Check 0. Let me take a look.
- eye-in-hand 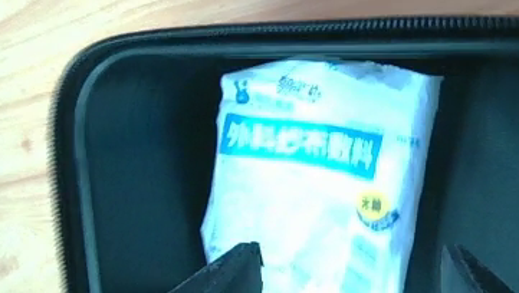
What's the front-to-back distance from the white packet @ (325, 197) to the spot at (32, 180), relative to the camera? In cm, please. 16cm
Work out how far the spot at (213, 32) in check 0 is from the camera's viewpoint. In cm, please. 17cm
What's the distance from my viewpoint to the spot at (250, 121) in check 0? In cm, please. 24cm
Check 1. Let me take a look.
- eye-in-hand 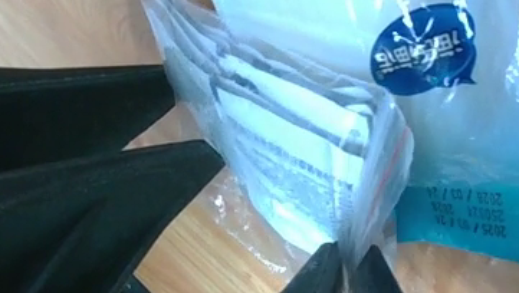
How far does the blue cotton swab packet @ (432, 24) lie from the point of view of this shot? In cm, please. 11cm
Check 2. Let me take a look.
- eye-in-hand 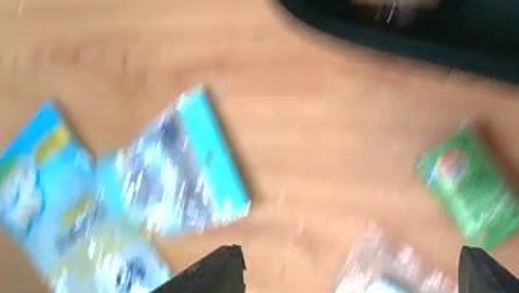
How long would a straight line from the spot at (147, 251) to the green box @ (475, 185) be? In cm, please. 23cm
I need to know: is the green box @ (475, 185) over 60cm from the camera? No
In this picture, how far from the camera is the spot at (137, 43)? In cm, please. 42cm
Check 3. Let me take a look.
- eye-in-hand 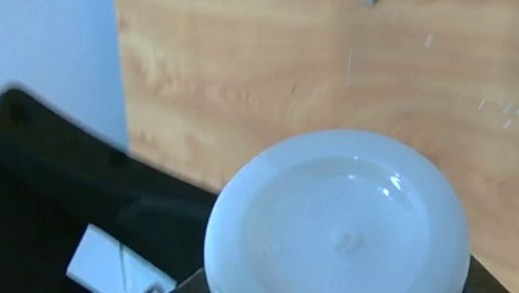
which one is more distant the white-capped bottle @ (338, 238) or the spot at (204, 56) The spot at (204, 56)
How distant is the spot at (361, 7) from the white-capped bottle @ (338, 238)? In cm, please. 29cm
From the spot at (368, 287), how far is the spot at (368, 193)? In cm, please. 2cm
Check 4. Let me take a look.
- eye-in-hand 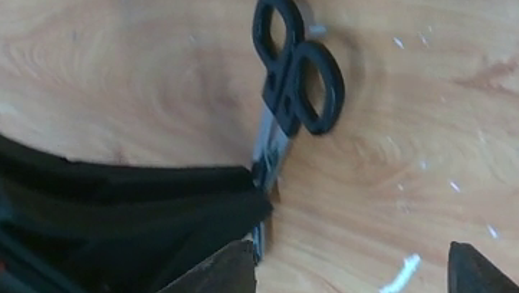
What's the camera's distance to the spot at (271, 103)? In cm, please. 26cm
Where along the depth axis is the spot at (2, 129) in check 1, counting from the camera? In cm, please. 20cm
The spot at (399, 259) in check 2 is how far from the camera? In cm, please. 34cm
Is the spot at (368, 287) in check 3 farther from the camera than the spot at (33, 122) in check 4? No
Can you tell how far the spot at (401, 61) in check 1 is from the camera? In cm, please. 11cm
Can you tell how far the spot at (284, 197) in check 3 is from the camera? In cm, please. 11cm
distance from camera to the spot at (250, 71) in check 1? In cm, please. 14cm
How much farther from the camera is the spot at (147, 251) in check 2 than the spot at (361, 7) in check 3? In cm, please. 6cm
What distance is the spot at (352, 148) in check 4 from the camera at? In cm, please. 25cm
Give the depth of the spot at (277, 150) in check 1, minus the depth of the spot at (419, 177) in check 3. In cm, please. 4cm
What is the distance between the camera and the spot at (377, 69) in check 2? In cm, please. 34cm
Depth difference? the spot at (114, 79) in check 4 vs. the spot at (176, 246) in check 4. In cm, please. 11cm
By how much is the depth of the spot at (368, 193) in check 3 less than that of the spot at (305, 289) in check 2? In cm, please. 27cm
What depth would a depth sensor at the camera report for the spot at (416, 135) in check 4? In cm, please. 22cm
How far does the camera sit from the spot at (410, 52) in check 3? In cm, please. 34cm
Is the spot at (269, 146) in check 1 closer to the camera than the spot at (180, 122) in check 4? Yes
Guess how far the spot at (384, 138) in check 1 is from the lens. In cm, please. 12cm
